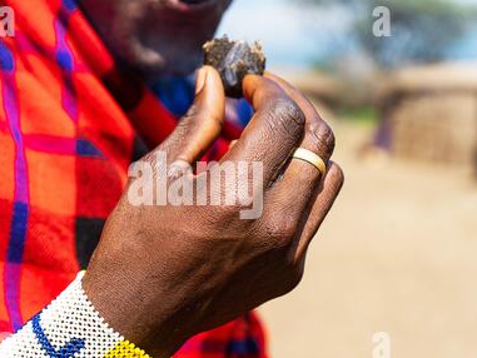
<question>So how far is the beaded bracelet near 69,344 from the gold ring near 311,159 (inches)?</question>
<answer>Around 6.2 inches.</answer>
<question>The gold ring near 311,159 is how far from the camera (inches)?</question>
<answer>Looks like 28.9 inches.</answer>
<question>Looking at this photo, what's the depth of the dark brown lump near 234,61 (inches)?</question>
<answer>It's about 31.3 inches away.</answer>
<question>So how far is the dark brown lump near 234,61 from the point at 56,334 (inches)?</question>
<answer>roughly 7.3 inches</answer>
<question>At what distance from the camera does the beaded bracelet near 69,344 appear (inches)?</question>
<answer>28.8 inches from the camera.</answer>
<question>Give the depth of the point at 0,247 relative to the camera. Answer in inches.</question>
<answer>Around 30.4 inches.</answer>
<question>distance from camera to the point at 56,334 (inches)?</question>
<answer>About 28.8 inches.</answer>
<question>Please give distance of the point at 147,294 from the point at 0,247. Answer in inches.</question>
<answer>Straight line: 4.0 inches.</answer>
